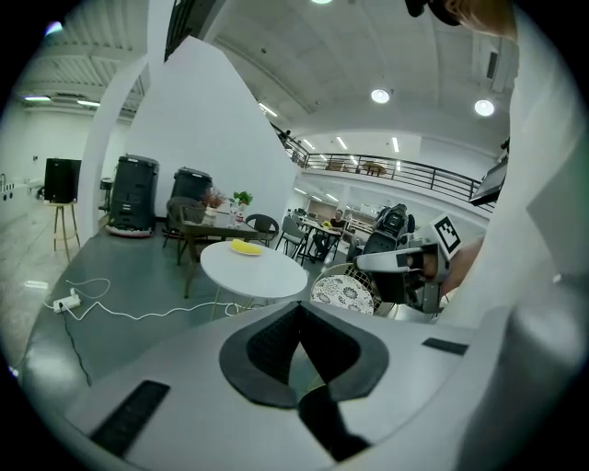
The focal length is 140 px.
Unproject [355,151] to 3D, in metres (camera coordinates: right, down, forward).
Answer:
(2.558, -3.593, 5.271)

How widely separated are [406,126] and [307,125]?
3.946m

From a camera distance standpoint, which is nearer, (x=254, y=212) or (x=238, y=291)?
(x=238, y=291)

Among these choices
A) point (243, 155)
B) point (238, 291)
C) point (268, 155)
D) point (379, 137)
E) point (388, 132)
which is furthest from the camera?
point (379, 137)

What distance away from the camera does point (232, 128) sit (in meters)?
2.241

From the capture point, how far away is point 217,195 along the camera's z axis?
1181mm

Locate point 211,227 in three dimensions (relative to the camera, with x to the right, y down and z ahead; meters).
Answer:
(-0.620, -0.045, 0.918)

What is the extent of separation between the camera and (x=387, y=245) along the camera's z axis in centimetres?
134.4

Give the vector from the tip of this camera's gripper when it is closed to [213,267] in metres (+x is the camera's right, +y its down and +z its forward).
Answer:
(-0.322, 0.073, 0.361)

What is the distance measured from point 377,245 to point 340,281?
762 millimetres

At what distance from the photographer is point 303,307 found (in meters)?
0.099

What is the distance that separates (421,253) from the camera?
6.81 inches

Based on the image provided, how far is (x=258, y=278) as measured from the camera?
51.7 centimetres

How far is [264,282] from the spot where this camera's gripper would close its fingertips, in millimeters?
435

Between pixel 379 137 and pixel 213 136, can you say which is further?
pixel 379 137

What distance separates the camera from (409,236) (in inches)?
8.47

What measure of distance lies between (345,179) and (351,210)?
1.123 m

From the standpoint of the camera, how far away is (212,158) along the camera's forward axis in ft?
7.214

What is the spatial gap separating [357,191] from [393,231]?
12.034ft

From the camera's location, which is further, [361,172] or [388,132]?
[361,172]

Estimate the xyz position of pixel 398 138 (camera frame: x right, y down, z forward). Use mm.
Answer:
(3765, -3558, 3889)

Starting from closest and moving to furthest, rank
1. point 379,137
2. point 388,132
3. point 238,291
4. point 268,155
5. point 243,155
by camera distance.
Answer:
point 238,291 → point 243,155 → point 268,155 → point 388,132 → point 379,137

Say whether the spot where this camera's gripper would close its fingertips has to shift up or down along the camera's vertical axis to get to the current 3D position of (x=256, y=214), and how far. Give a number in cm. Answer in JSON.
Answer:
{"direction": "up", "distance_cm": 37.1}

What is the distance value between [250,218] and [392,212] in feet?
6.578

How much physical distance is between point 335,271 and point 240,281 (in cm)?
74.4

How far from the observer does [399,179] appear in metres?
3.698

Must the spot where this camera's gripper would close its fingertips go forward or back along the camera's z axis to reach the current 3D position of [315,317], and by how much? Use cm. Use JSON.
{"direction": "back", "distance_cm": 2.3}
